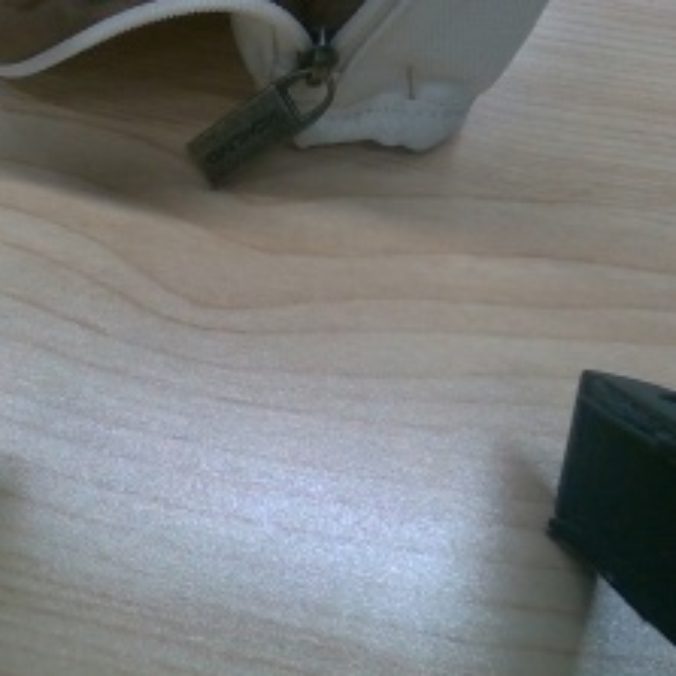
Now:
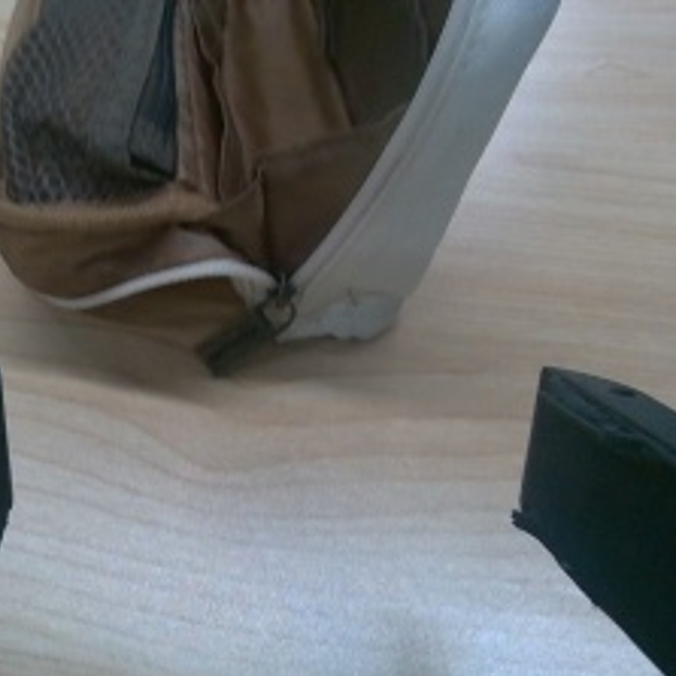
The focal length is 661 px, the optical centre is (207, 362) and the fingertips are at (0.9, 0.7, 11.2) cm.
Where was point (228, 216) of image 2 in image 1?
out of view
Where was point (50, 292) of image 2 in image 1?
out of view
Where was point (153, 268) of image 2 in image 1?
[131, 2]
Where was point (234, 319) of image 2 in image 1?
[245, 103]
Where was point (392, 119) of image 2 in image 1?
out of view
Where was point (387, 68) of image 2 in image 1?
out of view
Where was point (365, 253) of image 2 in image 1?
[435, 13]
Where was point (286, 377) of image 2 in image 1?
[309, 194]
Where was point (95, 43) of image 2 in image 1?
out of view
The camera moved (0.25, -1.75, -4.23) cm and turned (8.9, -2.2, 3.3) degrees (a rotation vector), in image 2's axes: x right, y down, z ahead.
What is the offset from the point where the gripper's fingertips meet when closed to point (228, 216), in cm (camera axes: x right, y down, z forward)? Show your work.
In image 1: out of view, so can't triangulate
Estimated depth ≈ 14.6 cm
Right of the camera = (x − centre x) × depth / focal length = (228 − 207) × 14.6 / 661 = 0.5 cm
Down from the camera = (y − centre y) × depth / focal length = (216 − 362) × 14.6 / 661 = -3.2 cm
Offset = (right, down, depth) − fingertips = (0.5, -3.2, 14.6) − (0.9, 0.7, 11.2) = (-0.4, -3.9, 3.4) cm
If I closed now, would that point be between the fingertips? no
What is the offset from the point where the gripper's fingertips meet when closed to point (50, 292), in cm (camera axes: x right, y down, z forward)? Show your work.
In image 1: out of view, so can't triangulate
Estimated depth ≈ 16.8 cm
Right of the camera = (x − centre x) × depth / focal length = (50 − 207) × 16.8 / 661 = -4.0 cm
Down from the camera = (y − centre y) × depth / focal length = (292 − 362) × 16.8 / 661 = -1.8 cm
Offset = (right, down, depth) − fingertips = (-4.0, -1.8, 16.8) − (0.9, 0.7, 11.2) = (-4.9, -2.5, 5.6) cm
If I closed now, would that point be between the fingertips? no
